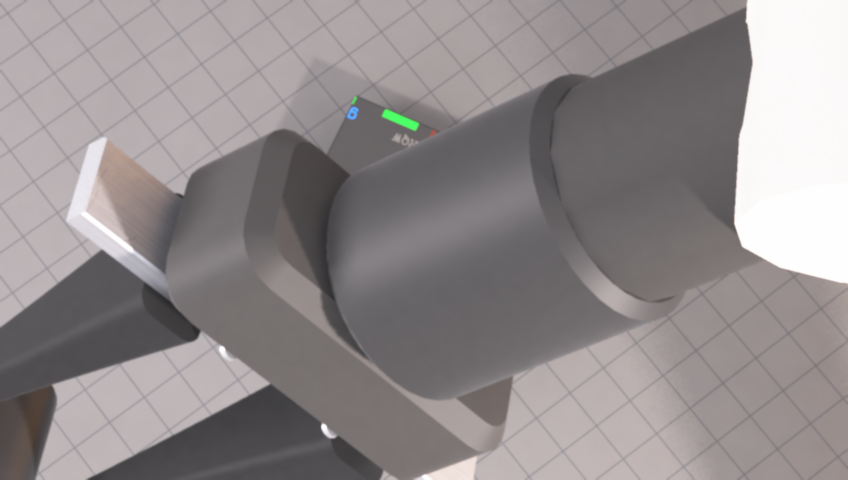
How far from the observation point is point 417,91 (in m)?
1.10

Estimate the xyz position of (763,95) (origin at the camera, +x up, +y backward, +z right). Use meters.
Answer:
(0.027, -0.504, 0.064)

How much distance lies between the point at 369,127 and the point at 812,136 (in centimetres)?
58.7

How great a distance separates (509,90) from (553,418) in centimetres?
14.0

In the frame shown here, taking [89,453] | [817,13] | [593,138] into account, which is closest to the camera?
[817,13]

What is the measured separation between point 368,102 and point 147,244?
0.49m

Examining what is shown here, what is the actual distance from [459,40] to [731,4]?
0.12 metres

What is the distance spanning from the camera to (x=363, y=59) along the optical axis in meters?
1.11

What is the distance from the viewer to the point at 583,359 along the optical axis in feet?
3.50

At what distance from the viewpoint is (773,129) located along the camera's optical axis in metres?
0.50

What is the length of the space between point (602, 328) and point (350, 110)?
1.721 feet

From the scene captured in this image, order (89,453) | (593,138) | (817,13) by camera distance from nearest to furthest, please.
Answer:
1. (817,13)
2. (593,138)
3. (89,453)

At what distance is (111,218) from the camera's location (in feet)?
1.91

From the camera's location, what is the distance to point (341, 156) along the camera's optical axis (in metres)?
1.06

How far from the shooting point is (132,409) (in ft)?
3.48

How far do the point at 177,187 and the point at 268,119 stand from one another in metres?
0.05

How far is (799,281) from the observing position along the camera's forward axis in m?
1.07

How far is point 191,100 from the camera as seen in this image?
1.10 metres

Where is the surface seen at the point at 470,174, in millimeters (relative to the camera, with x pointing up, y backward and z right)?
(14, -553, 10)

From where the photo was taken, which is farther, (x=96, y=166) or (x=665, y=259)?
(x=96, y=166)

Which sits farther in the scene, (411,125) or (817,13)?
(411,125)

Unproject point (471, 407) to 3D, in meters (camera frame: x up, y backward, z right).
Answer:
(-0.038, -0.601, 0.011)
